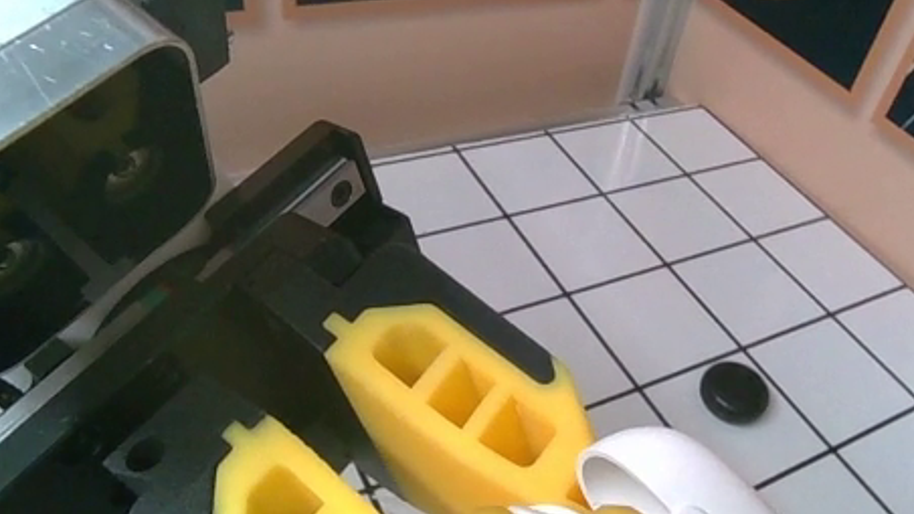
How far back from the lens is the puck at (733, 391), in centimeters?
56 cm
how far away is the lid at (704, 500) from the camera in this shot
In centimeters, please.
11 cm
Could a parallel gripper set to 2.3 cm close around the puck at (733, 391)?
no
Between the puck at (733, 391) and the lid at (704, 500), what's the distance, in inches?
19 in
